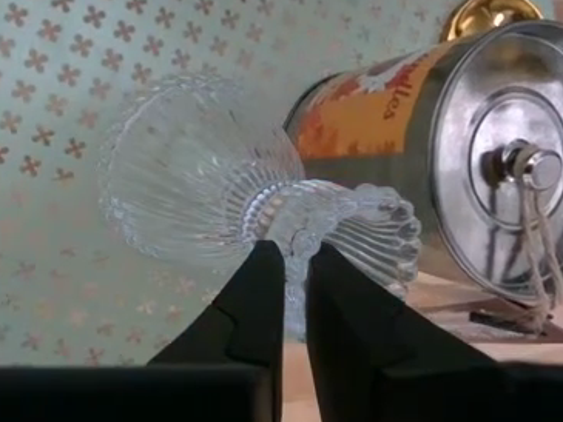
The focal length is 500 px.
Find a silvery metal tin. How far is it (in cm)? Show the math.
Position in the image: (418, 123)
Edges: (436, 47), (514, 299)
Size in pixels = sqrt((514 - 436)^2 + (299 - 47)^2) = 264 px
Actual size: about 7.2 cm
Depth = focal length * actual size / size in pixels = 500 * 7.2 / 264 = 13.6 cm
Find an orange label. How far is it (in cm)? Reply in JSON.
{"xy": [357, 114], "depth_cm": 15.6}
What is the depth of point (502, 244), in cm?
13.4
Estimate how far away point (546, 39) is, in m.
0.133
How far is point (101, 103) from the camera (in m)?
0.181
